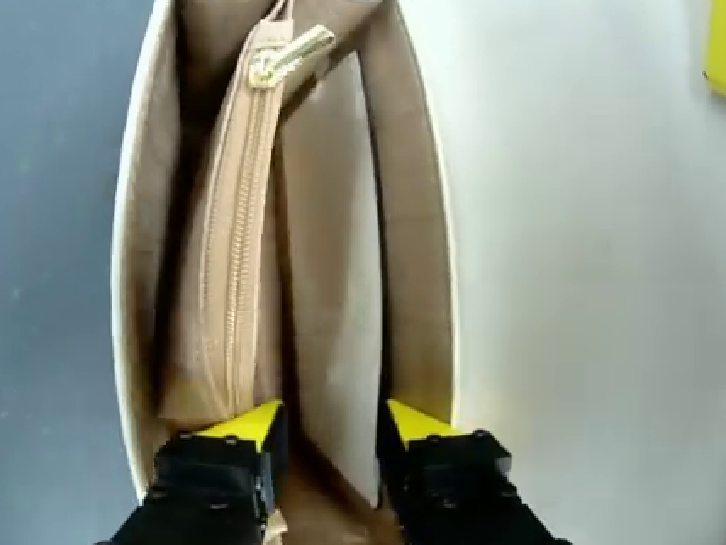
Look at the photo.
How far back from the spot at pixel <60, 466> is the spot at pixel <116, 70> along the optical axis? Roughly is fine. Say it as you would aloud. two centimetres
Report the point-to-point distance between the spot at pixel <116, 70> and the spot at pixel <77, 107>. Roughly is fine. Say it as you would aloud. three centimetres
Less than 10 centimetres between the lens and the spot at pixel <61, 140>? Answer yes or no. no
